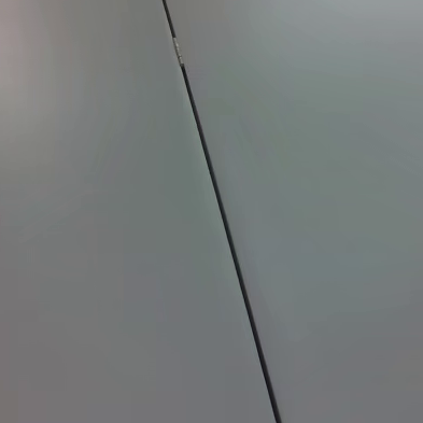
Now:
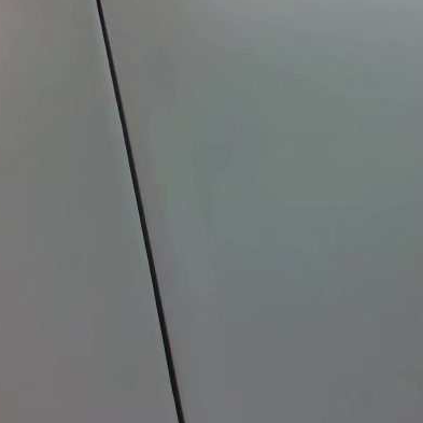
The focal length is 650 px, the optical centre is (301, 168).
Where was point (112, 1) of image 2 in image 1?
[197, 79]
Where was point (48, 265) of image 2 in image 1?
[163, 325]
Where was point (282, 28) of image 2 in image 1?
[352, 91]
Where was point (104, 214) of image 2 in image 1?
[207, 276]
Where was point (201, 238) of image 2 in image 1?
[295, 294]
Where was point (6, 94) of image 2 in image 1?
[114, 171]
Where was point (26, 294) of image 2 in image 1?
[146, 353]
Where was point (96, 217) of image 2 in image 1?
[200, 280]
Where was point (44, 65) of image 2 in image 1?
[144, 142]
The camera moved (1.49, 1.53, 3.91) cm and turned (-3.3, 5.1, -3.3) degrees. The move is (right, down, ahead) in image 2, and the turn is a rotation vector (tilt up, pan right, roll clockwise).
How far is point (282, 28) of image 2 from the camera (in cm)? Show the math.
Match in image 1: (352, 91)
Lens distortion: small
Corrected for the turn = (352, 91) rotated by (3.3, -5.1, 3.3) degrees = (300, 54)
Shift in y = 54 − 28 = 26 px
Pixels from centre = 54 − 168 = -114 px
Depth = (focal length × move down − pixels from centre × move ahead) / shift = (650 × 1.53 − (-114) × 3.91) / 26 = (994.5 − (-445.74)) / 26 = 1440.24 / 26 = 55.4 cm
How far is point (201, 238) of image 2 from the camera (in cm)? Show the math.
Match in image 1: (295, 294)
Lens distortion: small
Corrected for the turn = (295, 294) rotated by (3.3, -5.1, 3.3) degrees = (231, 254)
Shift in x = 231 − 201 = 30 px
Pixels from centre = 231 − 301 = -70 px
Depth = (focal length × move right − pixels from centre × move ahead) / shift = (650 × 1.49 − (-70) × 3.91) / 30 = (968.5 − (-273.7)) / 30 = 1242.2 / 30 = 41.4 cm
